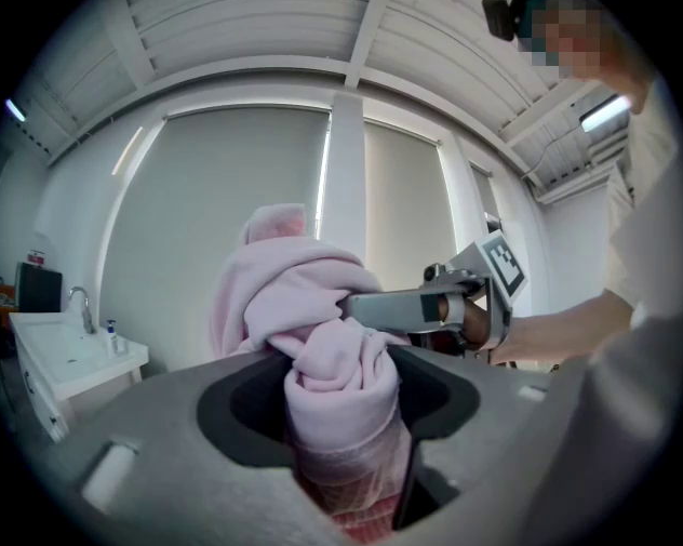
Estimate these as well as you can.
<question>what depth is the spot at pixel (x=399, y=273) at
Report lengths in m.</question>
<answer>0.905 metres</answer>
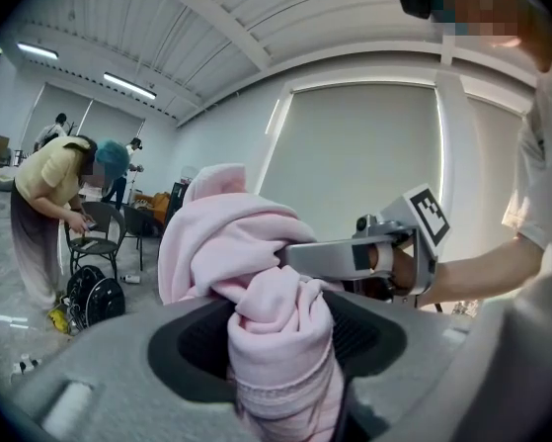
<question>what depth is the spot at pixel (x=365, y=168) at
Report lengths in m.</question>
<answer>0.978 metres</answer>
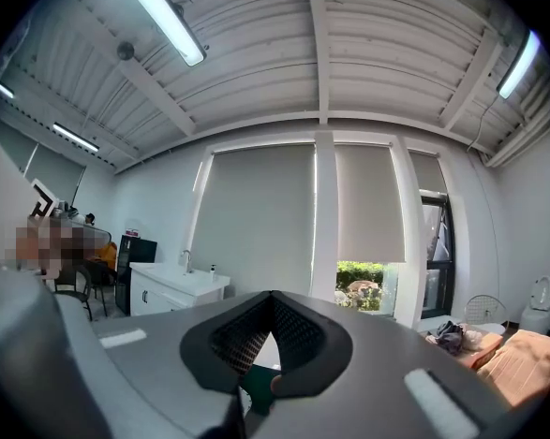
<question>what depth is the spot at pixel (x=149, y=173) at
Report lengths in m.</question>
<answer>2.198 metres</answer>
